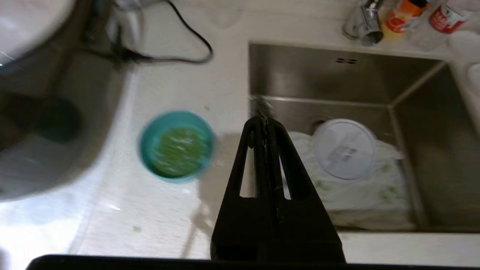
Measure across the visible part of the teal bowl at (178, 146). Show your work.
True size ≈ 11.4 cm
Edges: (147, 125), (207, 166)
Apparent size = √((207 − 147)² + (166 − 125)²) = 73 px
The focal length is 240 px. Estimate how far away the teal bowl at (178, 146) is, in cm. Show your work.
Depth = focal length × true size / apparent size = 240 × 11.4 / 73 = 37.5 cm
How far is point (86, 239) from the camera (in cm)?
34.2
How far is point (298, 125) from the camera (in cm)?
70.1
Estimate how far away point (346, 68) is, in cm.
61.6
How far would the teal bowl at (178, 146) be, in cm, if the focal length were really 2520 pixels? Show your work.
Depth = focal length × true size / apparent size = 2520 × 11.4 / 73 = 393.5 cm
